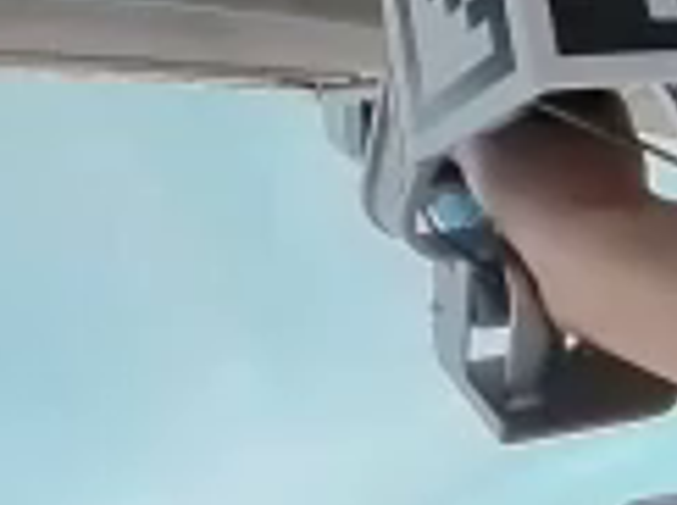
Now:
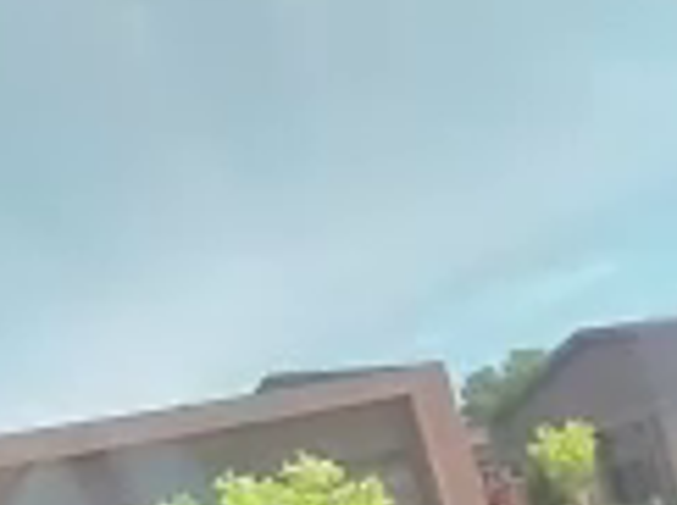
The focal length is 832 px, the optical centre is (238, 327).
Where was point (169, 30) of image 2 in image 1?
[247, 302]
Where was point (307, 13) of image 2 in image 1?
[380, 272]
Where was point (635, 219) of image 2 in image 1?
out of view
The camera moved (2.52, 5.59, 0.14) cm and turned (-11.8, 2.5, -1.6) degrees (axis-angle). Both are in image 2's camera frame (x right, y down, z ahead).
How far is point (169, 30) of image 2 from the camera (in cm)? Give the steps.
Match in image 1: (247, 302)
Lens distortion: too large to triangulate
Depth ≈ 44.2 cm
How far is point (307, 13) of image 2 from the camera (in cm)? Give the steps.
Match in image 1: (380, 272)
Lens distortion: too large to triangulate
Depth ≈ 48.2 cm
